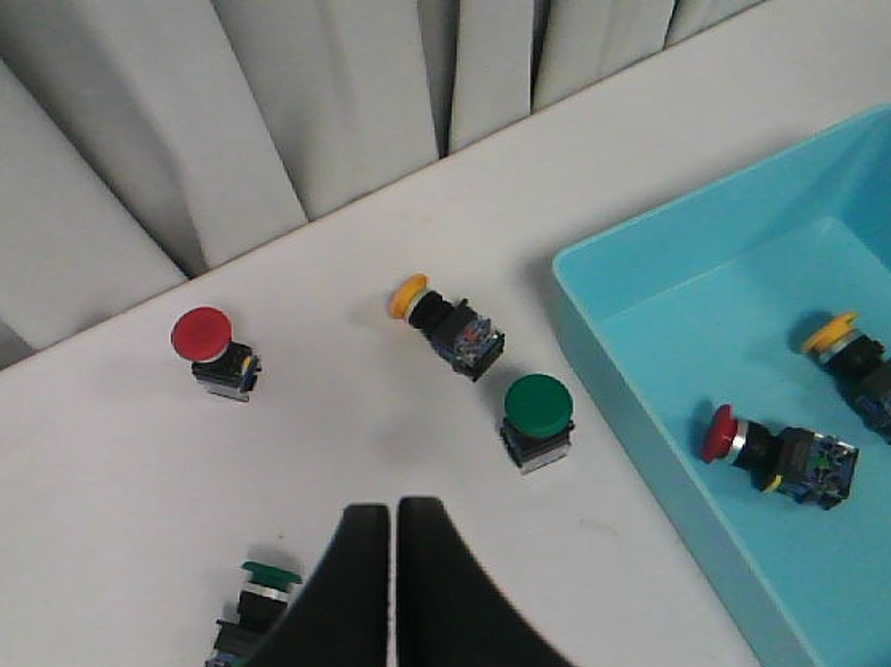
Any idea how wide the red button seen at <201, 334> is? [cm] About 3.7 cm across.
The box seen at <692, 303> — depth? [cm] 53.3 cm from the camera.
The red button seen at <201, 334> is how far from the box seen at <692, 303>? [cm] Around 32.5 cm.
